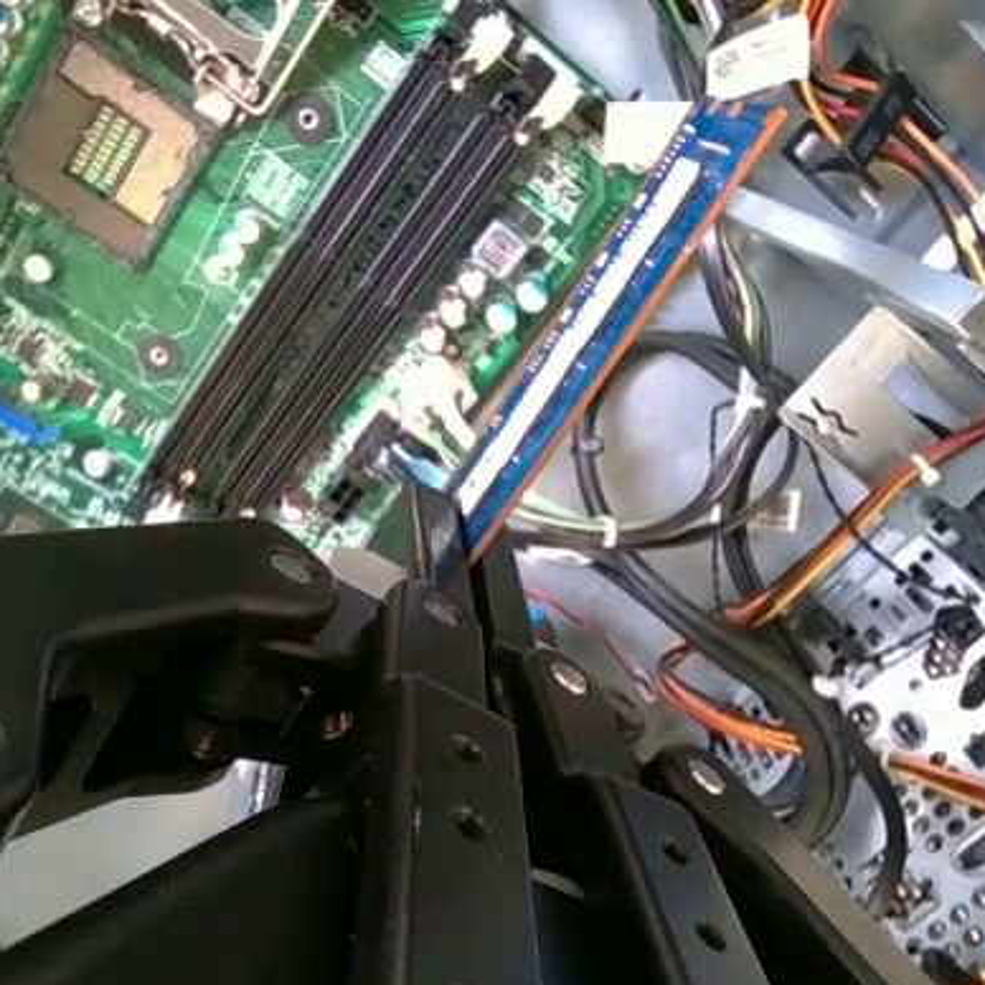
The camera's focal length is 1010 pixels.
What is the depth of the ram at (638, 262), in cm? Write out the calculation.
True span ≈ 7.3 cm
Edges: (465, 525), (741, 108)
Span in pixels = √((741 − 465)² + (525 − 108)²) = 500 px
Distance from the camera = focal length × true span / span in pixels = 1010 × 7.3 / 500 = 14.7 cm
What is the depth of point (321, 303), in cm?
27.0
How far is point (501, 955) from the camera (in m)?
0.07
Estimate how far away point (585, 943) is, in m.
0.09
